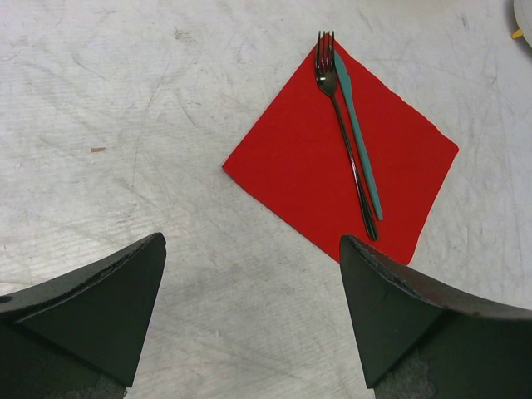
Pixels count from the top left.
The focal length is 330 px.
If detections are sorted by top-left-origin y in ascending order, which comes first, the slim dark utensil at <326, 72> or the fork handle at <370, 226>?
the slim dark utensil
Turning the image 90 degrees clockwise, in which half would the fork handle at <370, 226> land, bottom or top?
bottom
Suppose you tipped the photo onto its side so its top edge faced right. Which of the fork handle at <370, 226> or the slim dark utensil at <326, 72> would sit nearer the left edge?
the fork handle
